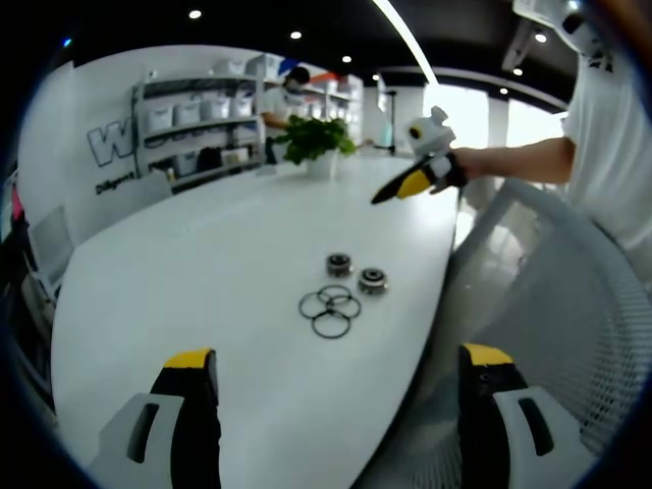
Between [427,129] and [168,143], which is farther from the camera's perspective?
[168,143]

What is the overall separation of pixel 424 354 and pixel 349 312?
104 mm

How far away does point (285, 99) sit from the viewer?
1480 millimetres

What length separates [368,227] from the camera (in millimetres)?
475

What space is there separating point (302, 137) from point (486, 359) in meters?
0.94

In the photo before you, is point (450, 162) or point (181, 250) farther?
point (181, 250)

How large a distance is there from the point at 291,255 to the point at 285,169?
1002 millimetres

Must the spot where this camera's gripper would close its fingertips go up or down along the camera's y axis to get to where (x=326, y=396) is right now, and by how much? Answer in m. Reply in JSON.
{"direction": "down", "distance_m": 0.073}

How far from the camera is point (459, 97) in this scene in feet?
10.92

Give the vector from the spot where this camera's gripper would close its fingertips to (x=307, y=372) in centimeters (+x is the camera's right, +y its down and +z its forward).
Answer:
(-2.9, 6.0, 7.1)

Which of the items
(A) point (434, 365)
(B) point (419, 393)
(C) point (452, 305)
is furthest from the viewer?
(C) point (452, 305)

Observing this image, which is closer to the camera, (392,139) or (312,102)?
(392,139)

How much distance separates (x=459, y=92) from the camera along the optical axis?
326.4cm

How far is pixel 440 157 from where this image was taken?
0.27m

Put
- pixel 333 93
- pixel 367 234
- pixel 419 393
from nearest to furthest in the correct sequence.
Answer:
pixel 419 393, pixel 367 234, pixel 333 93

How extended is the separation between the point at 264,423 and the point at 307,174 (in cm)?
105.8

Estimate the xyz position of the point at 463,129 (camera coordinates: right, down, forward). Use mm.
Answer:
(2894, -2688, 3644)

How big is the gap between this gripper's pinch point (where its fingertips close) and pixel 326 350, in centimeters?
10.5

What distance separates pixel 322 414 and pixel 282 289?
18.1 cm

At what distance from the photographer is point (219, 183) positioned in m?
1.01

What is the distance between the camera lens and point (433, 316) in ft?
0.81

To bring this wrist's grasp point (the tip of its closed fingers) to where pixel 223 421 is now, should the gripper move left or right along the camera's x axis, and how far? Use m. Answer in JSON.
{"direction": "left", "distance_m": 0.101}

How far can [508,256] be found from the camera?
0.728 feet

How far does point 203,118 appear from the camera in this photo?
161.9 cm

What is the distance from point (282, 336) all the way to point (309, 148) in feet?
2.68

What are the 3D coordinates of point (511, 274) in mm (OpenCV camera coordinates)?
(220, 30, 199)

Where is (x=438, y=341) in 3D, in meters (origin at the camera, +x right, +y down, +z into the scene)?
(0.126, 0.109, 0.220)
